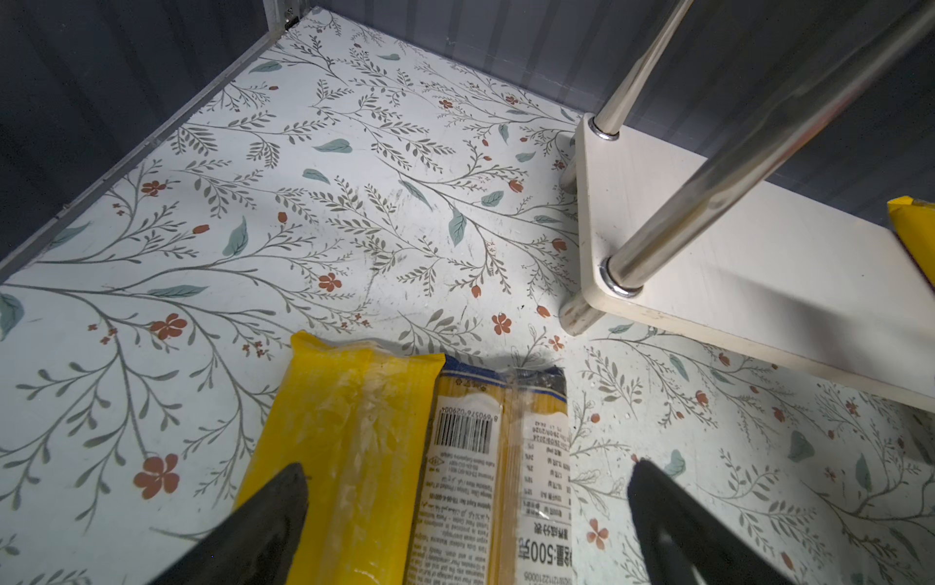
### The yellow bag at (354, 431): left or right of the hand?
Left.

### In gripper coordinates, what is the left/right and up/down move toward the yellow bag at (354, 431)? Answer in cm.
Left 5.6 cm, then down 4.5 cm.

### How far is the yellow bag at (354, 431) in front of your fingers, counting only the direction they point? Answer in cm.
Approx. 5.8 cm.

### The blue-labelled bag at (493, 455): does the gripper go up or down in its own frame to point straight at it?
Down.

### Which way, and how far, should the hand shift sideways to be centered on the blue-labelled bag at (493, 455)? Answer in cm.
Right 1.6 cm.

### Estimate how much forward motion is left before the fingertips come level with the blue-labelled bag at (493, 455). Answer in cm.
Approx. 6.3 cm.

